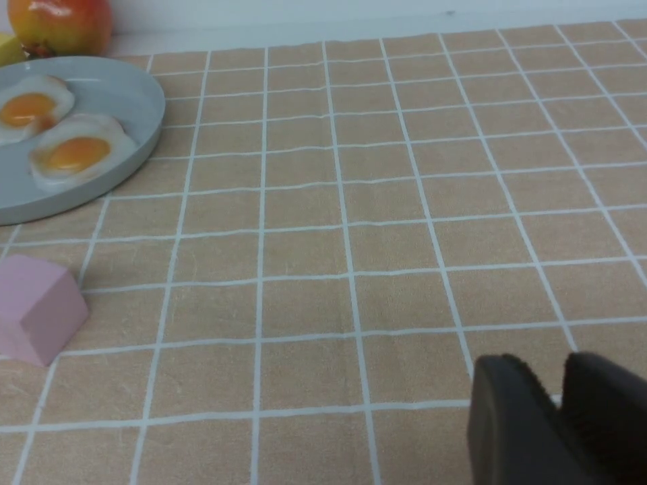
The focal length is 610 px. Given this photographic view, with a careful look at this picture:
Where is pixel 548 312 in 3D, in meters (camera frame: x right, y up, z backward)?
(0.106, -0.033, -0.294)

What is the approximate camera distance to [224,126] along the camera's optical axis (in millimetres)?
426

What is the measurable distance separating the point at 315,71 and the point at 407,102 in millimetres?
84

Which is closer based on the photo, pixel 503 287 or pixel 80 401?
pixel 80 401

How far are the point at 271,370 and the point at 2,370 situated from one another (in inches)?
4.95

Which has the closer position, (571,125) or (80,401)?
(80,401)

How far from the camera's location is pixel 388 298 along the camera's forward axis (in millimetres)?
303

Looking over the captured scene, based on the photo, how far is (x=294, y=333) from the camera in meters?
0.289

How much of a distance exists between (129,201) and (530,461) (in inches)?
12.92

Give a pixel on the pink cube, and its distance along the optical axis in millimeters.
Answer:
(25, 308), 261 millimeters

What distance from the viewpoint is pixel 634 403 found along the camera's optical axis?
0.305 feet

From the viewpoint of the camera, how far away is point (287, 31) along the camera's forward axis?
0.533 metres

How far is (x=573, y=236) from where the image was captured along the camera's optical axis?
33.1cm

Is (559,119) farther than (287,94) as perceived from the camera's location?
No

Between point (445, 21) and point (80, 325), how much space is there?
0.400m

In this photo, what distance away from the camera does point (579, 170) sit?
1.221 feet

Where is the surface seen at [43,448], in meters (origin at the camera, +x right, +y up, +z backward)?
(-0.116, -0.086, -0.249)

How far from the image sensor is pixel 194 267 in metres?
0.324
